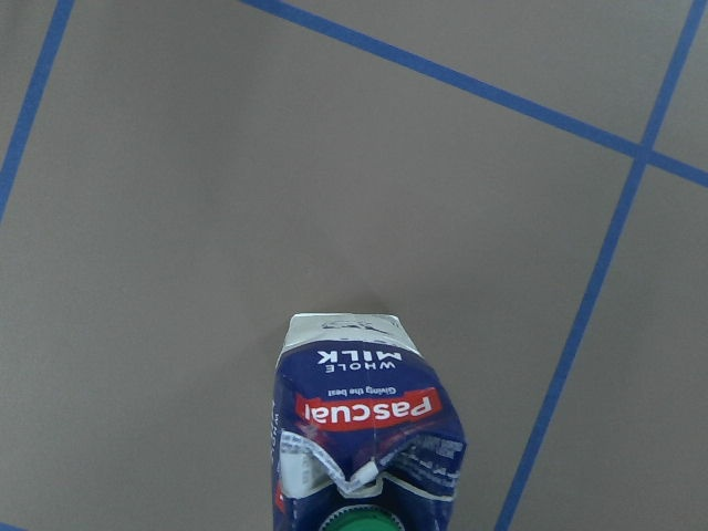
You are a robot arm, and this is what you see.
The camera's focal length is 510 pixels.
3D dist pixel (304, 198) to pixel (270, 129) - 5.0 centimetres
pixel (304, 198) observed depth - 34.7 centimetres
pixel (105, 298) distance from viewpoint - 34.4 centimetres
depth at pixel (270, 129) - 34.2 centimetres
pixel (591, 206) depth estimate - 35.8 centimetres
